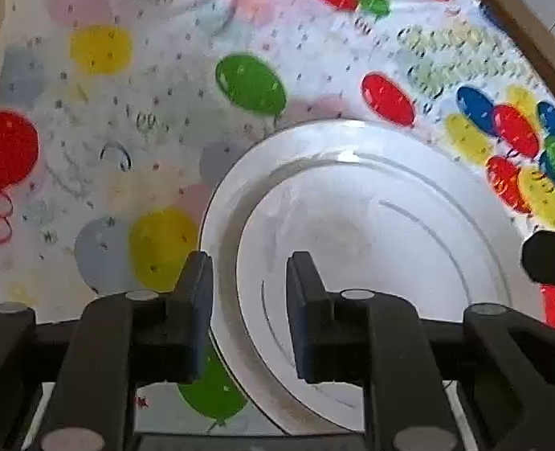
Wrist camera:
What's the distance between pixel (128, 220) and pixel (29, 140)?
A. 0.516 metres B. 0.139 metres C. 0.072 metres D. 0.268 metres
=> C. 0.072 metres
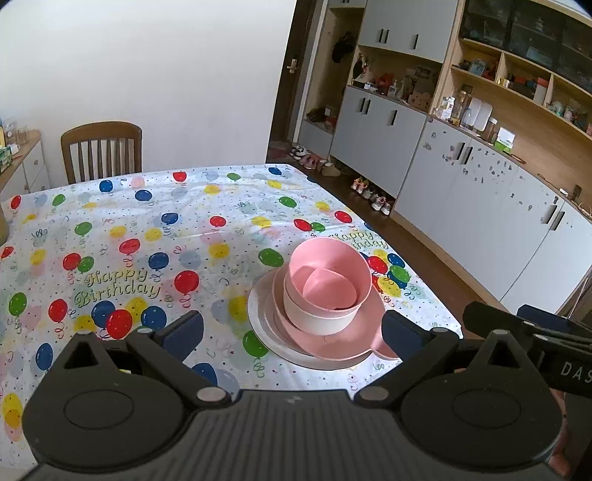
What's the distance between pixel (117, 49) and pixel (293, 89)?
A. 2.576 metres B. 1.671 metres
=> A. 2.576 metres
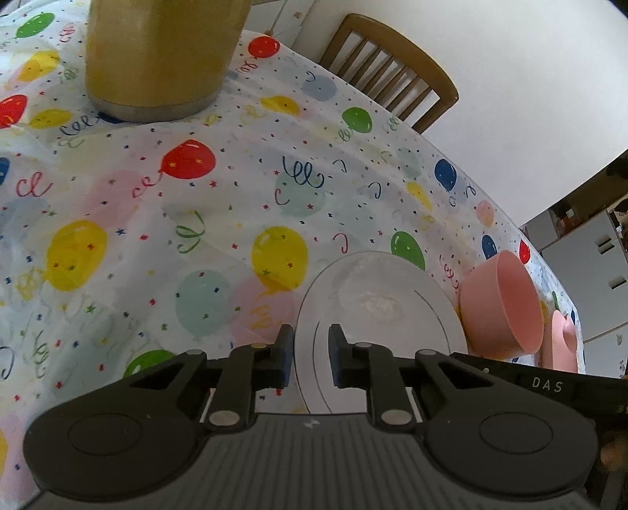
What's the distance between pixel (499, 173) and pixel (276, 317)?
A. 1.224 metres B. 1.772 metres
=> A. 1.224 metres
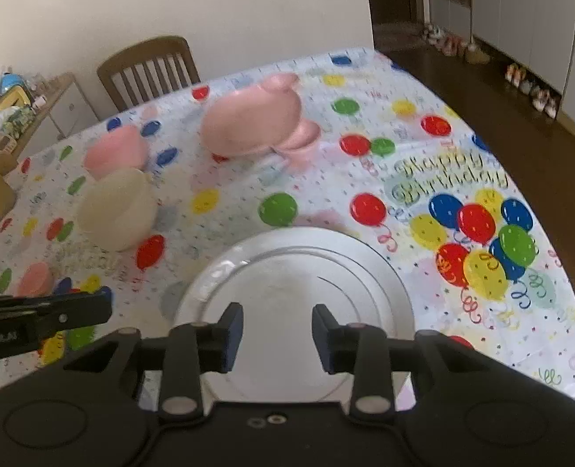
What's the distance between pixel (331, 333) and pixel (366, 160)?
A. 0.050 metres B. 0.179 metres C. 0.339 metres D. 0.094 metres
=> C. 0.339 metres
